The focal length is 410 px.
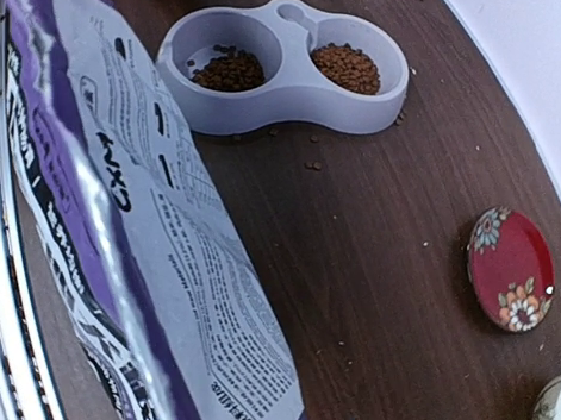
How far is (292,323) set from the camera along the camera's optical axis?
37.6 centimetres

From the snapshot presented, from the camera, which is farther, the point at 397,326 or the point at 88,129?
the point at 397,326

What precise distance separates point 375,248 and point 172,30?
1.064 feet

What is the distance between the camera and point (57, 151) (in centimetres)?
10.9

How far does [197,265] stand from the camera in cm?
15.1

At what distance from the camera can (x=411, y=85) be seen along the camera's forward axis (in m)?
0.522

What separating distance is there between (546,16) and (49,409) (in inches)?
31.77

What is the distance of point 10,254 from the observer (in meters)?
0.335

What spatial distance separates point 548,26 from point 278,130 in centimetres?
46.0

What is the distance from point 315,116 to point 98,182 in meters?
0.365

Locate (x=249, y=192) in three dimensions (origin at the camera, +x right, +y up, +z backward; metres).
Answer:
(-0.032, 0.018, -0.413)

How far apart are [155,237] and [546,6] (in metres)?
0.652

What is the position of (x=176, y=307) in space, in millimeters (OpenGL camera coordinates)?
(-32, -31, -121)

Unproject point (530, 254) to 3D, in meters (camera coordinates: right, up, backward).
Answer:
(0.331, -0.054, -0.463)

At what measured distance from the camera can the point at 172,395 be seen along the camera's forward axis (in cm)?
9.6

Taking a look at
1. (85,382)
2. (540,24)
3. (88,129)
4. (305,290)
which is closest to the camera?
(88,129)

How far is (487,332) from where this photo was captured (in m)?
0.423

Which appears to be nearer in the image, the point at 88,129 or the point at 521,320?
the point at 88,129

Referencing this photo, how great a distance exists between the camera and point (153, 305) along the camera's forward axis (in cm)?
10.9

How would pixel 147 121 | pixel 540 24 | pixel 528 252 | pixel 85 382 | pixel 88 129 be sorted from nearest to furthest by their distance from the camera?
pixel 88 129 < pixel 147 121 < pixel 85 382 < pixel 528 252 < pixel 540 24

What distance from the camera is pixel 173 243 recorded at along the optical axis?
0.139 metres

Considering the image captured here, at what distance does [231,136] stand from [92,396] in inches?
11.83
